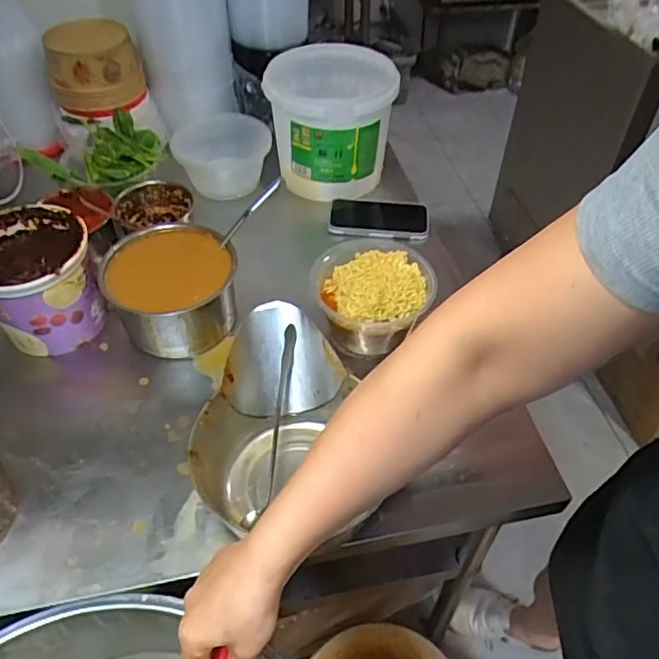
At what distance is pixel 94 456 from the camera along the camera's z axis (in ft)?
2.272

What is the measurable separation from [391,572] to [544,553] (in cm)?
66.5

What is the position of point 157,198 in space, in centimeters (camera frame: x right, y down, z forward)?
(-27.6, -21.0, 93.6)

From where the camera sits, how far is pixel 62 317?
76.1cm

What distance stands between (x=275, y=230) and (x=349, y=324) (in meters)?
0.309

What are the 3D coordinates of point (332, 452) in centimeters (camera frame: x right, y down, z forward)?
(0.2, 8.4, 39.8)

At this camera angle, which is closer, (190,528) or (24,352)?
(190,528)

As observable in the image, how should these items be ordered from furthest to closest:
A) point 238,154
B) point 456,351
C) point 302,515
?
point 238,154 > point 302,515 > point 456,351

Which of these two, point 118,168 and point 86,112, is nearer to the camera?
point 118,168

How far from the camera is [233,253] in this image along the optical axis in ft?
2.569

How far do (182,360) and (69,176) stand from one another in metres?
0.424

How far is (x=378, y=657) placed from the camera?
115.7 centimetres

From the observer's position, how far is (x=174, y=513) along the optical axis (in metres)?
0.643

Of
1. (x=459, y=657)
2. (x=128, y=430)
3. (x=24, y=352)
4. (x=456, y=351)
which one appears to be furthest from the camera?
(x=459, y=657)

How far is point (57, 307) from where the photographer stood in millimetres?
745

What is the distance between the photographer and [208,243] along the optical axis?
31.86 inches

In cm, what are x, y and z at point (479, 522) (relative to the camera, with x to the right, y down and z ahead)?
(16.7, 21.5, 65.0)

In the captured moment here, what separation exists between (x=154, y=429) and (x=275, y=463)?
0.162 metres

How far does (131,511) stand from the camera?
64.4cm

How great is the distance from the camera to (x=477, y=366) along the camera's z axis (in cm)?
36.8

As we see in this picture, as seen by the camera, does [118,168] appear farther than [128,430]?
Yes

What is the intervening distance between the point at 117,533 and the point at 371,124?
66.0 centimetres

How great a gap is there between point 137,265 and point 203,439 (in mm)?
272
